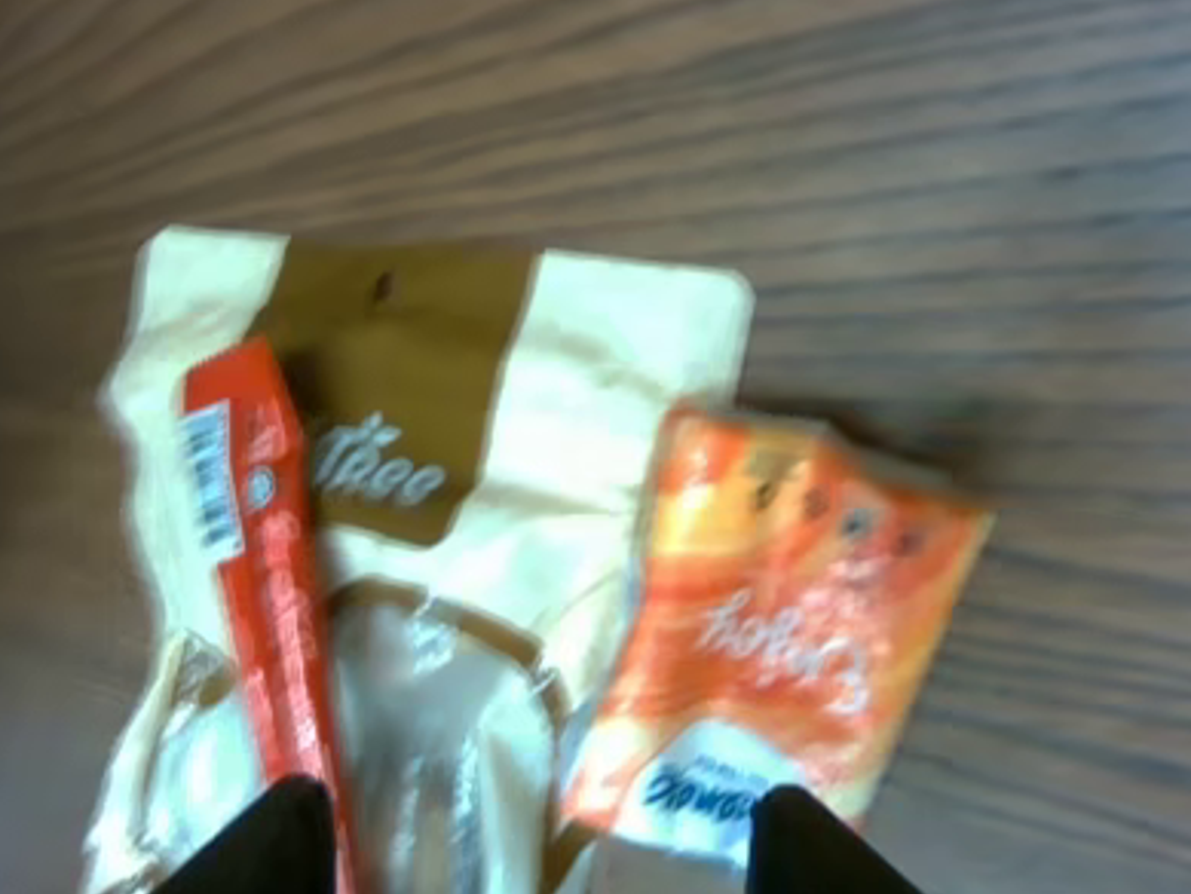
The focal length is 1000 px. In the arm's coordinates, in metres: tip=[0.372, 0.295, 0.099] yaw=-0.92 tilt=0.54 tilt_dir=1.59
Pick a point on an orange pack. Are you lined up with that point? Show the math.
Orange pack: pixel (809, 543)
Spot straight below the gripper: (748, 638)
Gap right in the picture ≈ 0.009 m
Gap up in the picture ≈ 0.016 m
Picture right, in the arm's axes = (cos(yaw), sin(yaw)) = (cos(-0.92), sin(-0.92)) = (0.606, -0.796)
Picture up, in the arm's axes = (-sin(yaw), cos(yaw)) = (0.796, 0.606)
Move = gap right × picture right + gap up × picture up = 0.009 × (0.606, -0.796) + 0.016 × (0.796, 0.606) = (0.018, 0.003) m
Goal = tip + move = (0.372, 0.295) + (0.018, 0.003) = (0.390, 0.298) m
Distance to move = √(0.018² + 0.003²) = 0.018 m
Lined up (within 0.02 m)? 0.018 < 0.02, so yes
